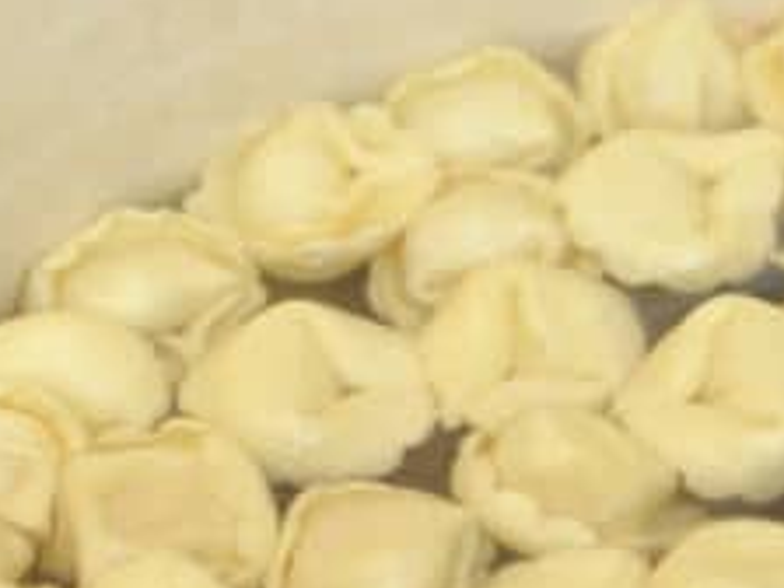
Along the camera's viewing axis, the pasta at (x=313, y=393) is 50.1 cm out.
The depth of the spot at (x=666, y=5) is 55.1 cm.
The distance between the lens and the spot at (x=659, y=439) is 49.4 cm.
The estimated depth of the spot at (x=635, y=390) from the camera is 50.1 cm.
